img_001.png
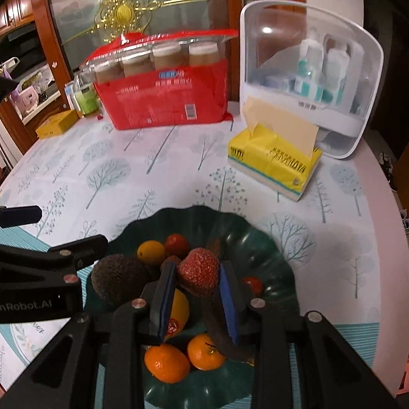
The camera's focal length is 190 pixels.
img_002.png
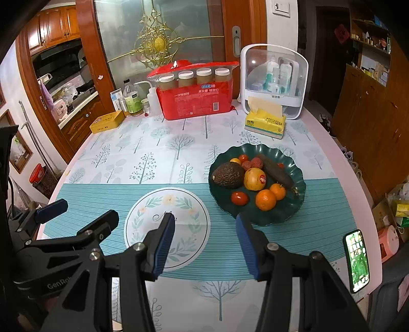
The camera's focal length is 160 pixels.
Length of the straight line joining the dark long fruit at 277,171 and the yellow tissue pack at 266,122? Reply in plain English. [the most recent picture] Best guess: 21.3 cm.
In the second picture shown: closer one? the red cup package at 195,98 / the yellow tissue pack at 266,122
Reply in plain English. I'd say the yellow tissue pack.
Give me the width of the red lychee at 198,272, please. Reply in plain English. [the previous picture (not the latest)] I'd say 2.7 cm.
